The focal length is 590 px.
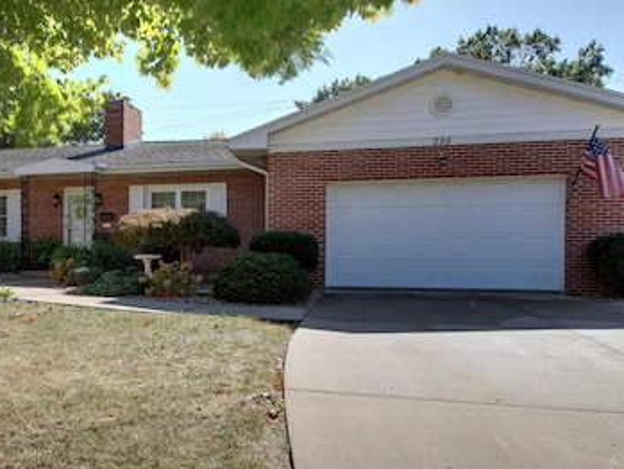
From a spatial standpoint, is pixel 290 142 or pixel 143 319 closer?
pixel 143 319

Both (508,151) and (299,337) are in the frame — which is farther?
(508,151)

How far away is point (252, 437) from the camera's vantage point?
3.81m

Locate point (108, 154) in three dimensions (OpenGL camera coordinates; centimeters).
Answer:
(-593, 232, -1634)

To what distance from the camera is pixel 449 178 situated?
12.1 meters

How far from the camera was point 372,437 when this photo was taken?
12.9ft

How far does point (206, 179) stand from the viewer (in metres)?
15.0

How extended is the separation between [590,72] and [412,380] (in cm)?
2853

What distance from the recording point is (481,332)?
7523 mm

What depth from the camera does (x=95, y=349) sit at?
591cm

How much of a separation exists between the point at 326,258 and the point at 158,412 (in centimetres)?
819

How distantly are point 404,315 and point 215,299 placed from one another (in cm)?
305

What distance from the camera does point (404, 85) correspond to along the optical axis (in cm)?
1217

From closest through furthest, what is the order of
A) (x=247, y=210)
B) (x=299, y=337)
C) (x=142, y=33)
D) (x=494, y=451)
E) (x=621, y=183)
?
(x=494, y=451) < (x=142, y=33) < (x=299, y=337) < (x=621, y=183) < (x=247, y=210)

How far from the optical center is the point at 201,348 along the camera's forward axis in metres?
6.06

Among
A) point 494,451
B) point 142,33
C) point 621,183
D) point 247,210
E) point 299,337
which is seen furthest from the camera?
point 247,210

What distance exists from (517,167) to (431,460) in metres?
9.24

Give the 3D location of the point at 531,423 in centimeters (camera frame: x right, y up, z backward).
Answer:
(146, -129, -432)

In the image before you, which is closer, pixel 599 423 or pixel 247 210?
pixel 599 423

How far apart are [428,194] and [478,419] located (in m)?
8.22

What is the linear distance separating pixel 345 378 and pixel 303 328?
7.24 feet

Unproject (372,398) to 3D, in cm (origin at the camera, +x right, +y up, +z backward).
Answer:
(45, -128, -474)

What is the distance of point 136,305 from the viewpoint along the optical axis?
29.2 ft
